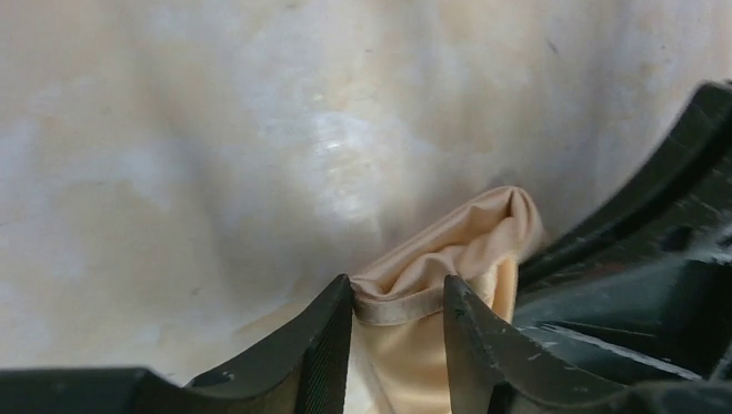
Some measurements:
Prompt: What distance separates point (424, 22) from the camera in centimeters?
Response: about 14.6 centimetres

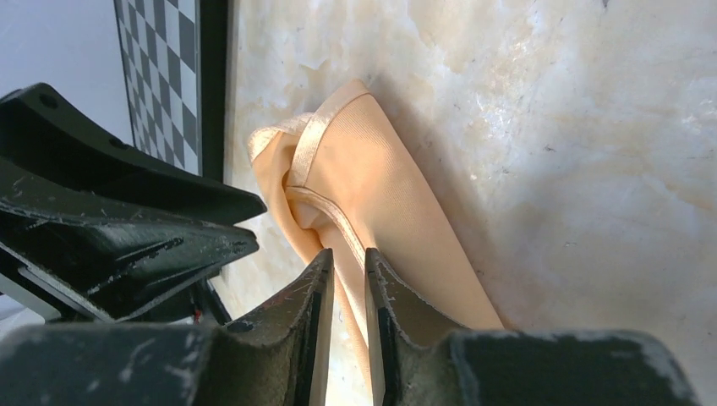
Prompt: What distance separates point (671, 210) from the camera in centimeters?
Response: about 8.7 centimetres

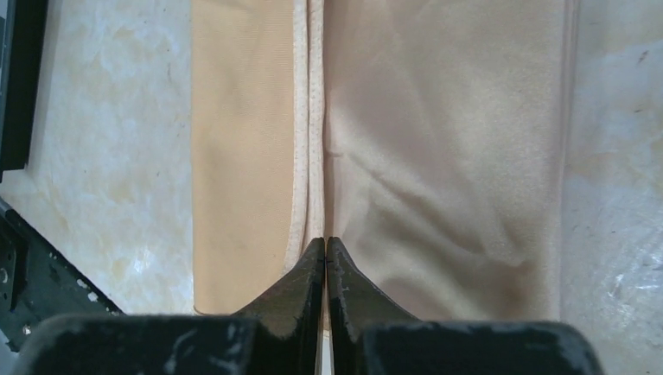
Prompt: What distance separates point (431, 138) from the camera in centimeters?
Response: about 14.0 centimetres

